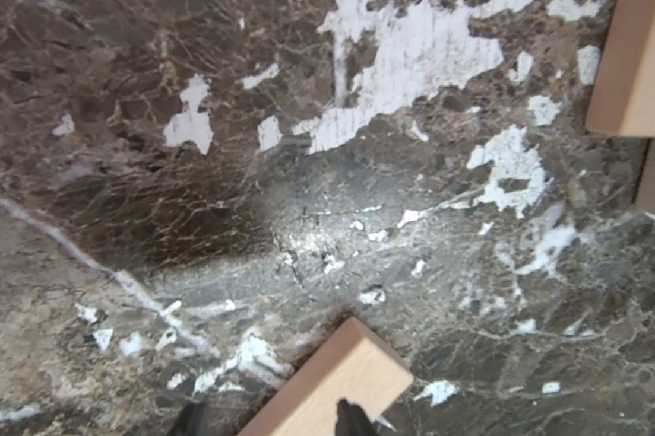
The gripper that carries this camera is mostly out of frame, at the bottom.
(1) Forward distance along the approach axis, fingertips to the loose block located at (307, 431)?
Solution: ~3.2 centimeters
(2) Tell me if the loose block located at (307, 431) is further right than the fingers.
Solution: yes
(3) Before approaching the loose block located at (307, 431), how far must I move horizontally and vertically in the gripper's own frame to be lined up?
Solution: right 1.2 centimeters, down 4.8 centimeters
